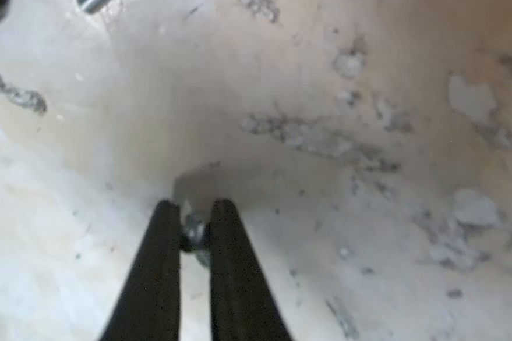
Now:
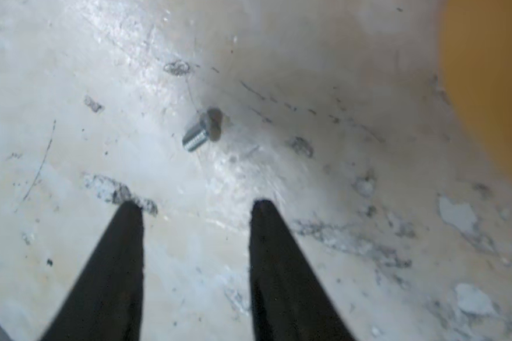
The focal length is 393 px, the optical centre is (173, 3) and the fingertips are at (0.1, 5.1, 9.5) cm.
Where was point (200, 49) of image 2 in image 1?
out of view
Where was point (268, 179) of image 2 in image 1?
[209, 56]
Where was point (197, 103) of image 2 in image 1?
out of view
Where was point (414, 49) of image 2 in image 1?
out of view
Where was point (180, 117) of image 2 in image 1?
out of view
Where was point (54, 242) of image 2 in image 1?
out of view
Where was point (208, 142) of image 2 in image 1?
[118, 0]
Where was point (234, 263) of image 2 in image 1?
[156, 177]
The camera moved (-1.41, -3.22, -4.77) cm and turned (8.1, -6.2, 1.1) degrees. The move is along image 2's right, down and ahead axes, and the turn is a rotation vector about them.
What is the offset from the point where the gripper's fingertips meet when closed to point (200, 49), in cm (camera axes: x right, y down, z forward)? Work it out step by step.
Same point in image 1: out of view, so can't triangulate
Estimated depth ≈ 13.1 cm
Right of the camera = (x - centre x) · depth / focal length = (200 - 173) · 13.1 / 393 = 0.9 cm
Down from the camera = (y - centre y) · depth / focal length = (49 - 3) · 13.1 / 393 = 1.5 cm
From the fingertips = (right, down, depth) - fingertips = (0.9, 1.5, 13.1) - (0.1, 5.1, 9.5) = (0.8, -3.6, 3.6) cm
Between the fingers? no
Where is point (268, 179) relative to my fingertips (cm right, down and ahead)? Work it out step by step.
Same point in image 1: (209, 56)
Lens distortion: small, but non-square pixels can throw off triangulation
Estimated depth ≈ 13.3 cm
Right of the camera ≈ 3.2 cm
Down from the camera ≈ 5.6 cm
From the fingertips = (right, down, depth) - fingertips = (3.2, 5.6, 13.3) - (0.1, 5.1, 9.5) = (3.1, 0.5, 3.8) cm
Between the fingers? no
